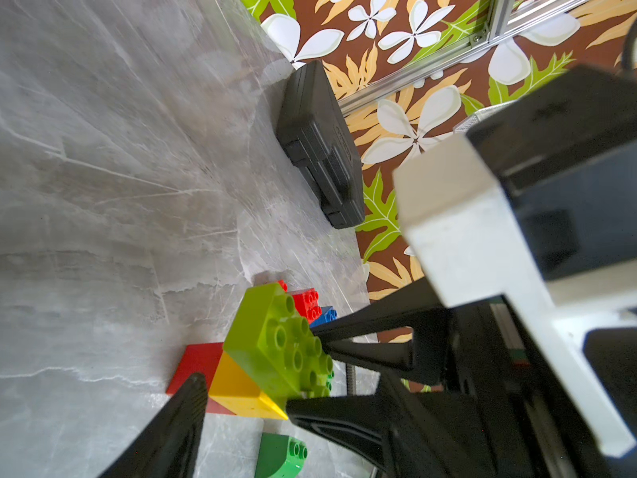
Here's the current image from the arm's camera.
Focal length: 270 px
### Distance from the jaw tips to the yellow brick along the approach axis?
1.2 in

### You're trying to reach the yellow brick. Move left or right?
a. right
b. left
b

